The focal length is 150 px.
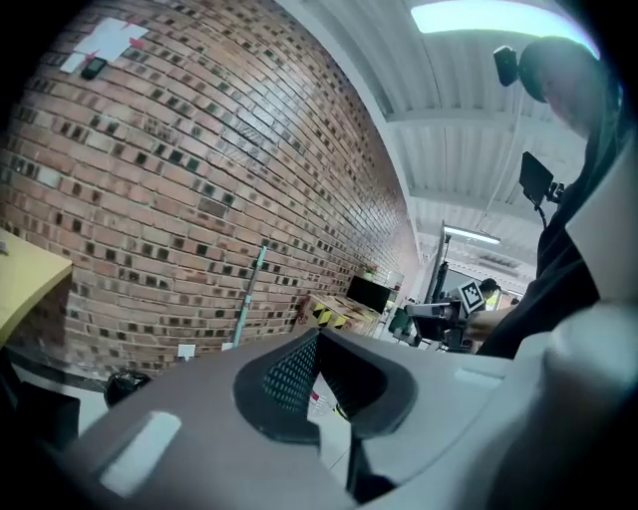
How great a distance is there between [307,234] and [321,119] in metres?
0.746

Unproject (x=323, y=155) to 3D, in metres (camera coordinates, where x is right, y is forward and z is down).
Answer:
(0.032, 0.846, -0.624)

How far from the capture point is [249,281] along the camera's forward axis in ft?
2.430

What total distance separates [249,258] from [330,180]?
710 millimetres

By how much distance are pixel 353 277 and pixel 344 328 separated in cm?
81.0

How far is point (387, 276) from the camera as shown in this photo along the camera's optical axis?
8.217 ft

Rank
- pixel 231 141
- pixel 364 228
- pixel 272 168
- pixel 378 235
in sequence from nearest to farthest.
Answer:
pixel 231 141, pixel 272 168, pixel 364 228, pixel 378 235

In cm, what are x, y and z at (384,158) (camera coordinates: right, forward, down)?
(71.9, 140.6, -105.3)

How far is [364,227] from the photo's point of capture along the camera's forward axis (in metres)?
1.441

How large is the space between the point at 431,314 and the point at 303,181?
0.833m

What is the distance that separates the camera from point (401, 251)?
280.0cm

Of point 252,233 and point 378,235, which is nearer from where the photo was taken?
point 252,233

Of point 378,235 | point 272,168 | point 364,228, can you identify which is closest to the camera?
point 272,168

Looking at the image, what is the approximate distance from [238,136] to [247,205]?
309 mm

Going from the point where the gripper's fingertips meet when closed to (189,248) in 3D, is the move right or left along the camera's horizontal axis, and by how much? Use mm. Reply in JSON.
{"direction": "left", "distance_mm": 528}

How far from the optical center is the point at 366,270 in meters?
1.672

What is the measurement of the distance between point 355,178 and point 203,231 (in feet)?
3.646

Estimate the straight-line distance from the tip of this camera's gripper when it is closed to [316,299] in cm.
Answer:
90.0

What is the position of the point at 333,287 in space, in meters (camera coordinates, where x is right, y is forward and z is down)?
(0.135, 1.324, 0.289)

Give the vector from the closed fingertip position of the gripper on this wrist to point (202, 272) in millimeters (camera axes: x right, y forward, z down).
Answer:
(-510, 451, 22)

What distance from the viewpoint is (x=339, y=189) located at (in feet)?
3.396

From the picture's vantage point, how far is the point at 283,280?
902mm

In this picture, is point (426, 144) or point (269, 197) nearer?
point (269, 197)

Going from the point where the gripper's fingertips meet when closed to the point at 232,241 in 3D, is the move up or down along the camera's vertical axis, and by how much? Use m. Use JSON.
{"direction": "up", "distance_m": 0.115}

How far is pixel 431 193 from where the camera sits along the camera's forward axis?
2273mm

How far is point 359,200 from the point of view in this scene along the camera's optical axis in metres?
1.255

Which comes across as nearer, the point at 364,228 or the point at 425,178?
the point at 364,228
